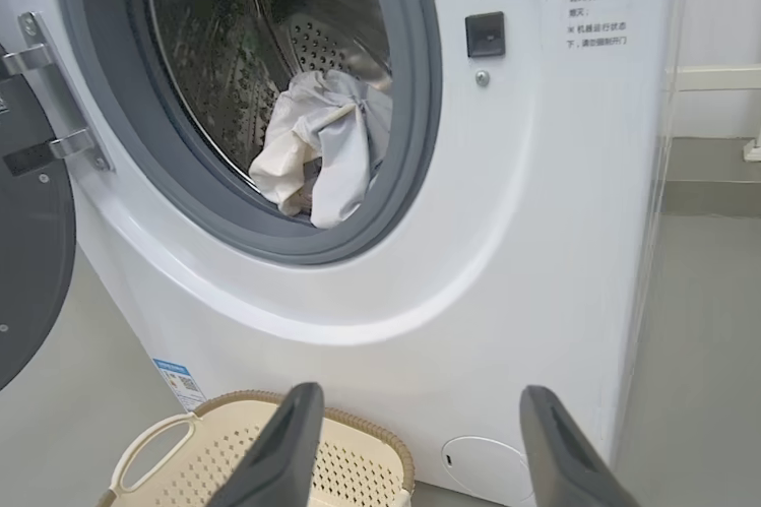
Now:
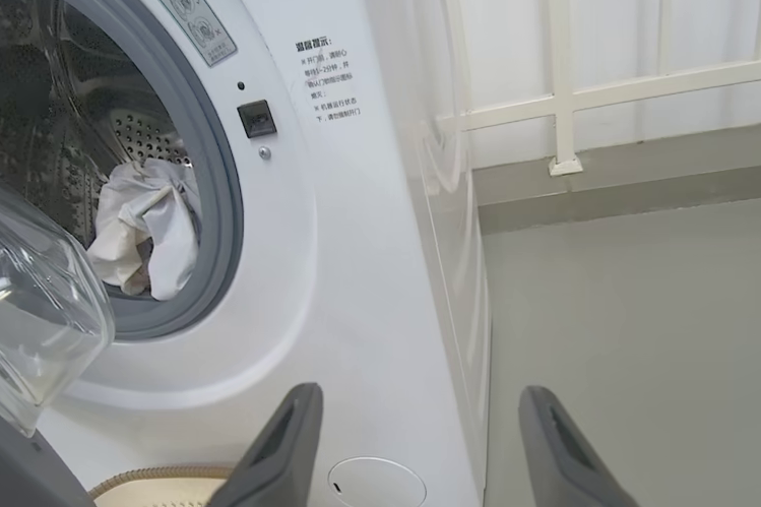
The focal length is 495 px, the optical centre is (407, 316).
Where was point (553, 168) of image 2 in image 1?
[749, 151]
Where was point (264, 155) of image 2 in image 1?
[481, 81]
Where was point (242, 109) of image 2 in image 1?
[470, 20]
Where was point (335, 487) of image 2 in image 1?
[447, 459]
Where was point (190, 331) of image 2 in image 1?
[341, 266]
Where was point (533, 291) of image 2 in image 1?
[693, 291]
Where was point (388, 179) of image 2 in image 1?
[634, 133]
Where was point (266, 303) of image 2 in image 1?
[431, 252]
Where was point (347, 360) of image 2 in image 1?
[508, 334]
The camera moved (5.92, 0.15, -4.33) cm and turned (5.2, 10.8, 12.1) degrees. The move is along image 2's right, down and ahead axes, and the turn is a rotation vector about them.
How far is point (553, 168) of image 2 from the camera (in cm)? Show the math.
Same point in image 1: (749, 151)
Lens distortion: small
Corrected for the turn = (749, 151) rotated by (-5.2, -10.8, -12.1) degrees = (588, 162)
Shift in x = 588 - 553 = 35 px
Pixels from centre = 588 - 407 = 181 px
Depth = (focal length * move right - pixels from centre * move ahead) / shift = (495 * 5.92 - 181 * (-4.33)) / 35 = (2930.4 - (-783.73)) / 35 = 3714.13 / 35 = 106.1 cm
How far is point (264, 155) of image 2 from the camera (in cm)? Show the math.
Same point in image 1: (481, 81)
Lens distortion: small
Corrected for the turn = (481, 81) rotated by (-5.2, -10.8, -12.1) degrees = (343, 134)
Shift in x = 343 - 264 = 79 px
Pixels from centre = 343 - 407 = -64 px
Depth = (focal length * move right - pixels from centre * move ahead) / shift = (495 * 5.92 - (-64) * (-4.33)) / 79 = (2930.4 - 277.12) / 79 = 2653.28 / 79 = 33.6 cm
